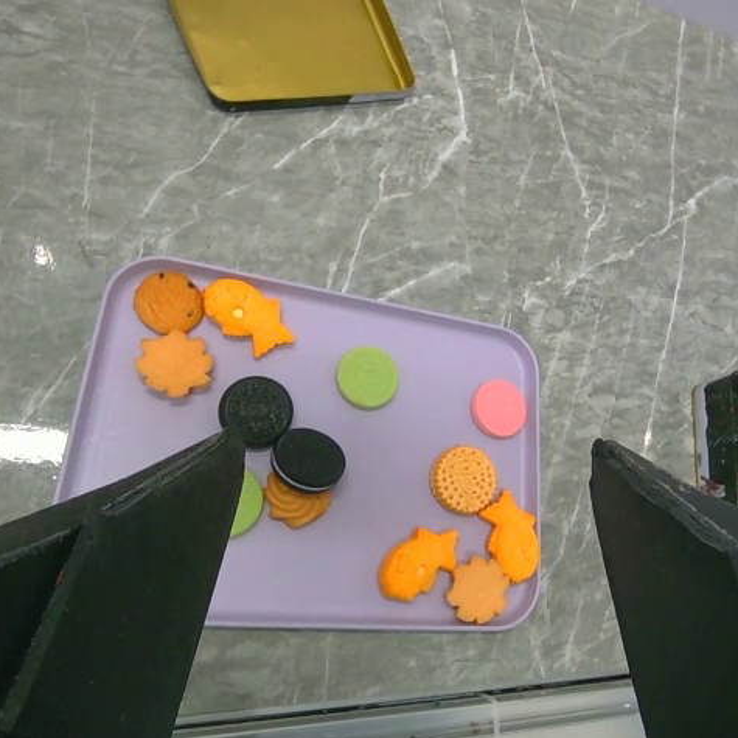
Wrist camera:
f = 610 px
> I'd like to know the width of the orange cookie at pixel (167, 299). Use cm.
roughly 4 centimetres
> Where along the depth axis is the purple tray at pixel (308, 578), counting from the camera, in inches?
roughly 15 inches
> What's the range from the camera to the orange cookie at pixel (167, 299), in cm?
roughly 39 centimetres
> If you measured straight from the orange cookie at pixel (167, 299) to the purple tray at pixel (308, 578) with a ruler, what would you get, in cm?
roughly 20 centimetres
